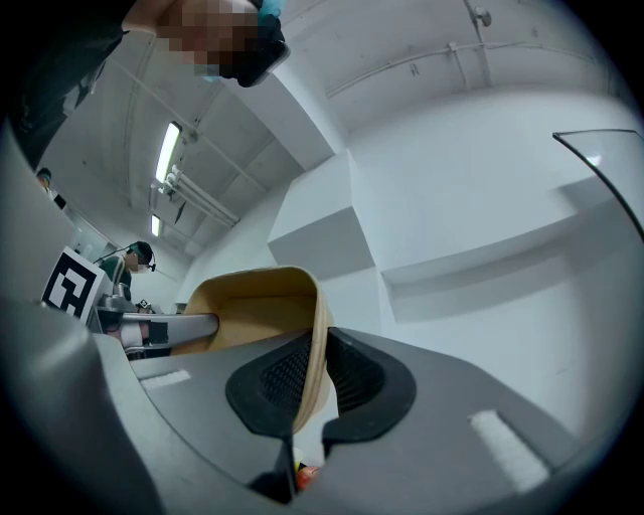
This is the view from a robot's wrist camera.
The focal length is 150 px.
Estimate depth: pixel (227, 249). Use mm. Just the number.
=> 1903
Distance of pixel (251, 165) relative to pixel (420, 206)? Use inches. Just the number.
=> 87.5
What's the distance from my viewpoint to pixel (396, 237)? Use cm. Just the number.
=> 49.0
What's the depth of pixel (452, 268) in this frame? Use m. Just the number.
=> 0.418
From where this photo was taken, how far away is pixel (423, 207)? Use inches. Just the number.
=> 19.0
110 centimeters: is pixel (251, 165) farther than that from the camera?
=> Yes.
